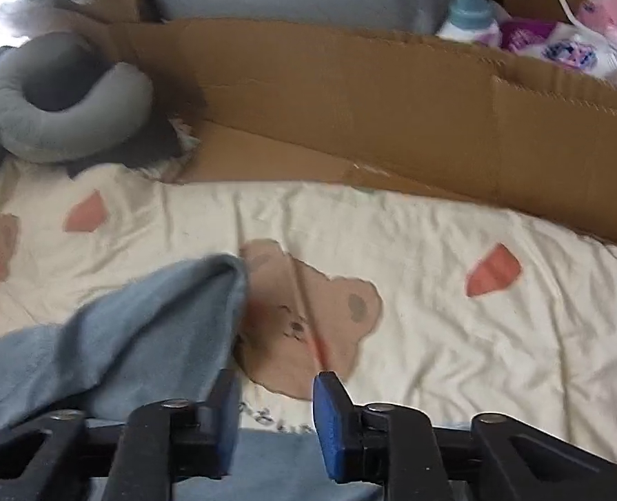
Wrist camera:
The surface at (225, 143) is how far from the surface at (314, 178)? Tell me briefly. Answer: 18.4 cm
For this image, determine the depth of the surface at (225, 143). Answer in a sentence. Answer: It's roughly 82.5 cm from the lens.
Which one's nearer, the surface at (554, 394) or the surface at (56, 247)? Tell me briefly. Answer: Looks like the surface at (554, 394).
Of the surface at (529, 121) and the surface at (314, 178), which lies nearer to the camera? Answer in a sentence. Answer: The surface at (529, 121) is closer.
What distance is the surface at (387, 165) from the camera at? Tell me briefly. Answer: About 70.2 cm.
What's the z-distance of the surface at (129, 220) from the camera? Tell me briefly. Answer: Maybe 71.3 cm.
